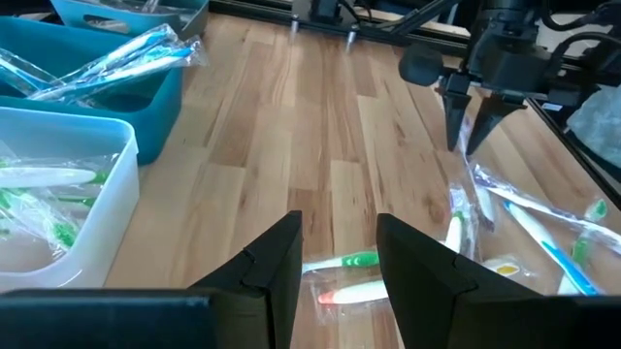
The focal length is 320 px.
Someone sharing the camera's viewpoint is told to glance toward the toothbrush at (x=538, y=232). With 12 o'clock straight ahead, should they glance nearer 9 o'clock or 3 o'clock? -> 3 o'clock
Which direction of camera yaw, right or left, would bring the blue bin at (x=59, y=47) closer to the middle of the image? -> left
